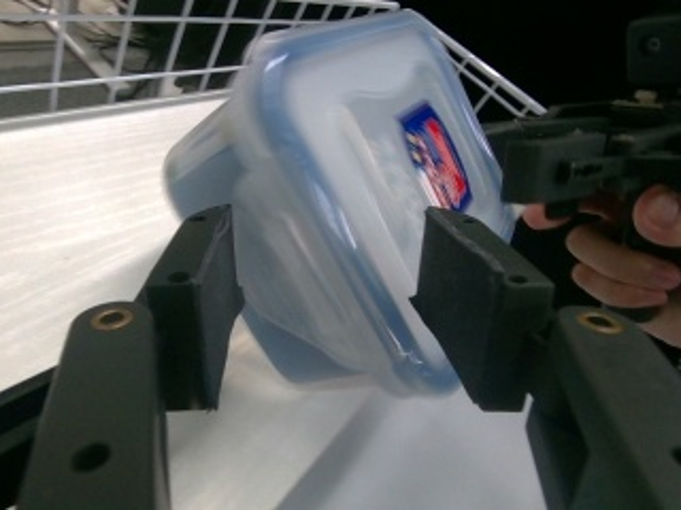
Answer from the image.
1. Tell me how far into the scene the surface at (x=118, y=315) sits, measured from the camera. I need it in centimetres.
7
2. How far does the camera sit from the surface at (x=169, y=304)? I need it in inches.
3
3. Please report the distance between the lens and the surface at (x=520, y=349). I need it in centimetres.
9
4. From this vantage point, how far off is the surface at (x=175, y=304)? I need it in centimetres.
8
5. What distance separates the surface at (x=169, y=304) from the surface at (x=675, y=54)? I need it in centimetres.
25
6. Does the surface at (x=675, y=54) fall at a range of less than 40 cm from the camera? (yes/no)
Yes.
